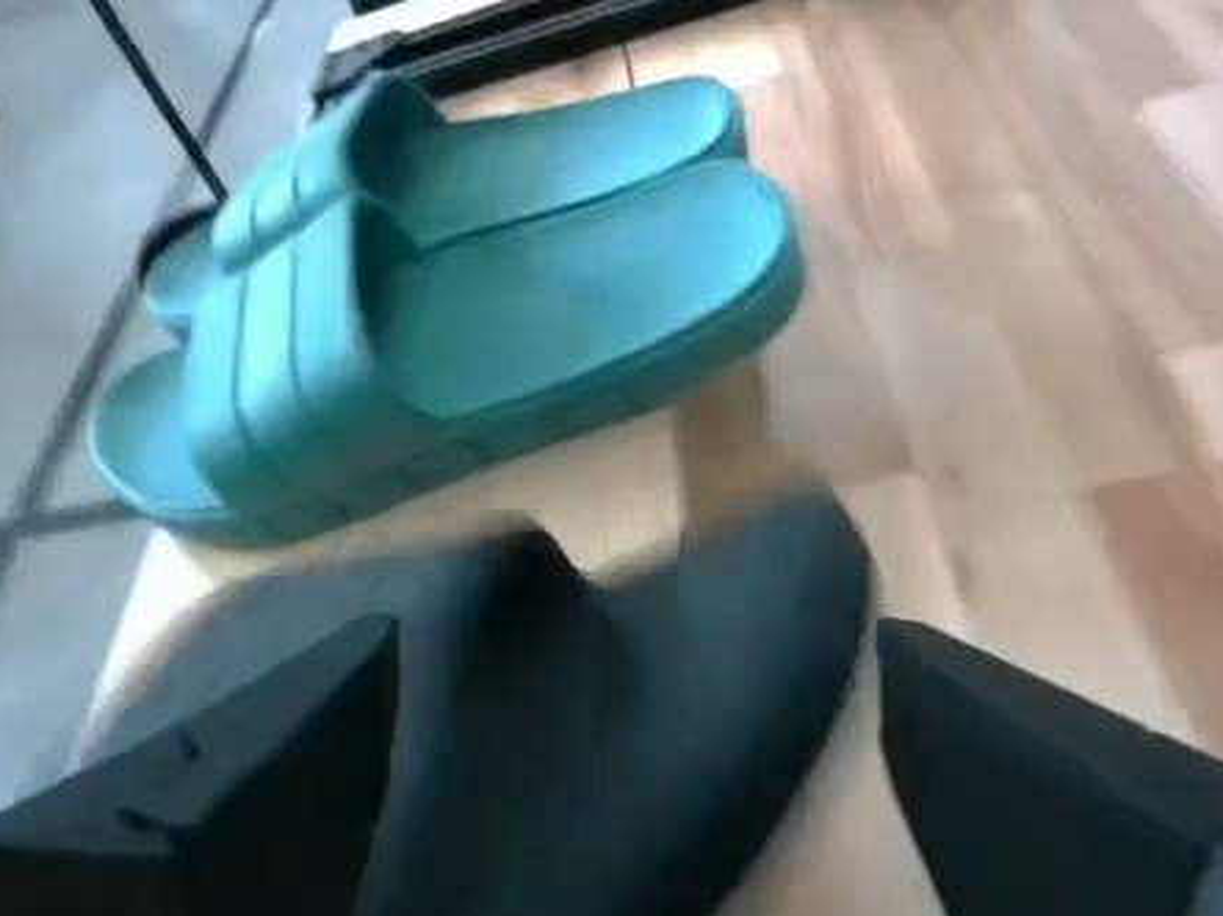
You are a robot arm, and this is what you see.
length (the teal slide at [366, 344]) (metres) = 0.254
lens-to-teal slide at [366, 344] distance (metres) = 0.266
